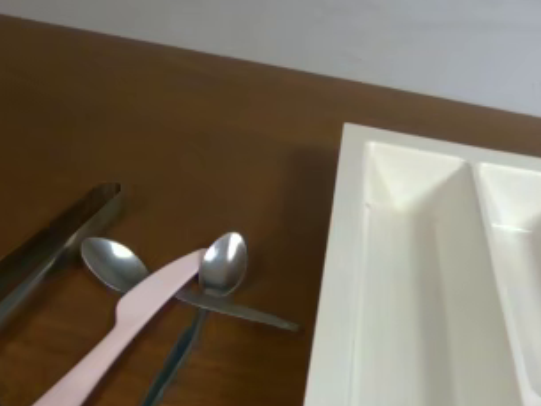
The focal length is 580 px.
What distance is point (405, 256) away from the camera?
38.4cm

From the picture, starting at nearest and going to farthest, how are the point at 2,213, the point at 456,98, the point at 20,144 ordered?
the point at 2,213 → the point at 20,144 → the point at 456,98

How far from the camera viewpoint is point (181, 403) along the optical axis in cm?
27.5

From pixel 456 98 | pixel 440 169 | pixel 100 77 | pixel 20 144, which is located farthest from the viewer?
pixel 456 98

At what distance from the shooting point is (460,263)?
35.4 centimetres

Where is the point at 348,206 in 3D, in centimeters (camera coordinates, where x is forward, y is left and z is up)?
(33.7, -4.6, -0.2)

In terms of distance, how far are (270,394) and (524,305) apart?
0.590 ft

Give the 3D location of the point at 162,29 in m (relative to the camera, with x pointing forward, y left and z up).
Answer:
(0.621, 0.116, 0.186)

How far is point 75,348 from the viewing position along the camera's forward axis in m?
0.29

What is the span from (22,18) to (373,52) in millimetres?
391

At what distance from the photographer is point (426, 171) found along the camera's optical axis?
1.326ft

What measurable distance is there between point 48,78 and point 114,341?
327mm

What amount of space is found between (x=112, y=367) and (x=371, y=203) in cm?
21.5

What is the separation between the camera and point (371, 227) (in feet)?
1.33

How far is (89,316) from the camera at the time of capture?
1.021 ft

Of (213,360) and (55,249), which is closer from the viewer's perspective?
(213,360)

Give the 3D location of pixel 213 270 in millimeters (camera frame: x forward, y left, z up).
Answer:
(331, 32, -39)

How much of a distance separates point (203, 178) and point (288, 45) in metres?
0.23

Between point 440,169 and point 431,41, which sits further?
point 431,41

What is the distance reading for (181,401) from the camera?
27.6 centimetres

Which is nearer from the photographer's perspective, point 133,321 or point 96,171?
point 133,321

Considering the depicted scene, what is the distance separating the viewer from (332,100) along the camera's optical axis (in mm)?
565

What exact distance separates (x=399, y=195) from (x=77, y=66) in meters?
0.34
